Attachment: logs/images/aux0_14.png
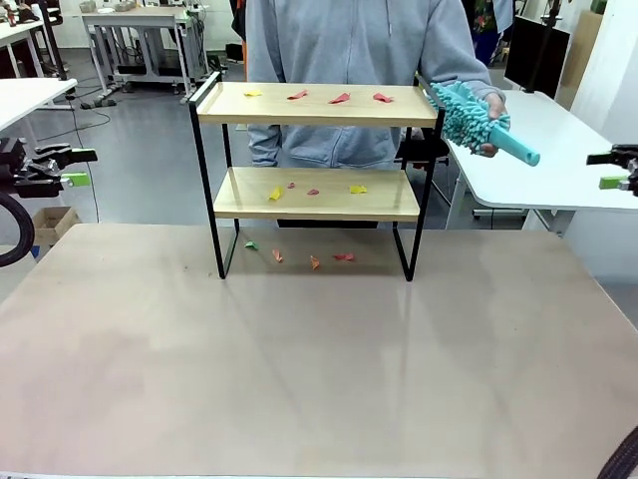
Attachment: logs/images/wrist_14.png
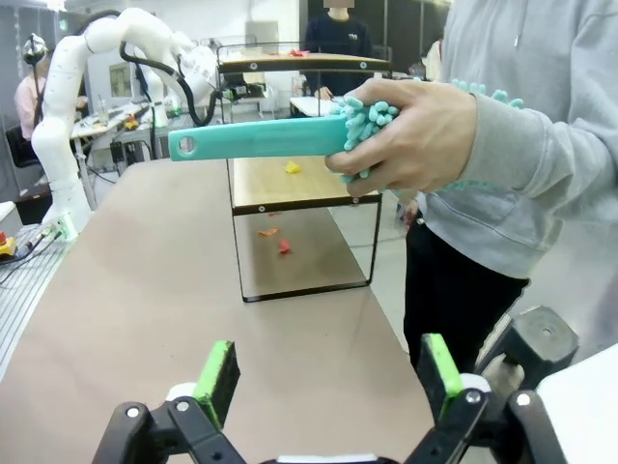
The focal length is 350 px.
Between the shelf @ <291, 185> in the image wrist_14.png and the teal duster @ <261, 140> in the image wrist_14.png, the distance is 22.5 centimeters.
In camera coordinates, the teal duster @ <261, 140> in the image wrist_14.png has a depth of 27.7 centimeters.
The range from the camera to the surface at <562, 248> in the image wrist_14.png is 210.7 centimeters.
